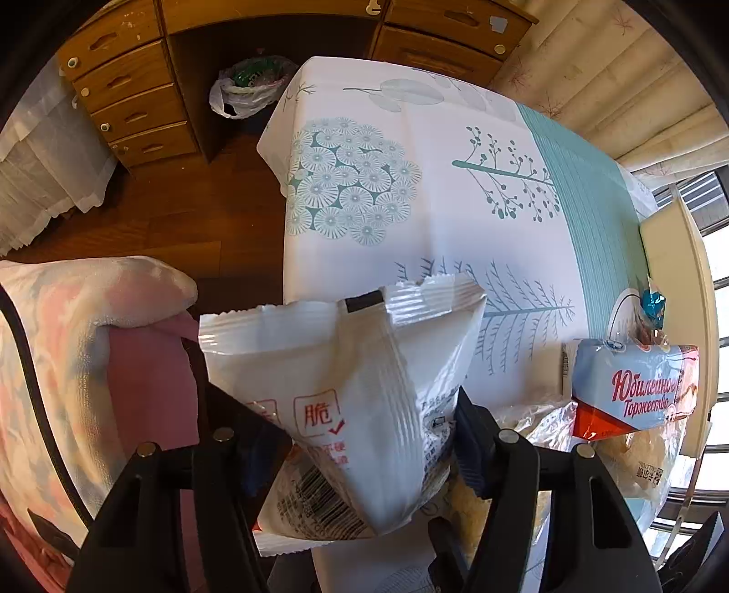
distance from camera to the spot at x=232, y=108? 67.3 cm
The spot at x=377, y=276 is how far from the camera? 13.0 cm
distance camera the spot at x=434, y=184 14.8 cm
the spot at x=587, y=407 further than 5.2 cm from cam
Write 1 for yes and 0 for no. 1
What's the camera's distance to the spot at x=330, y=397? 7.4 cm
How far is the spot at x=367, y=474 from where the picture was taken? 7.1 cm
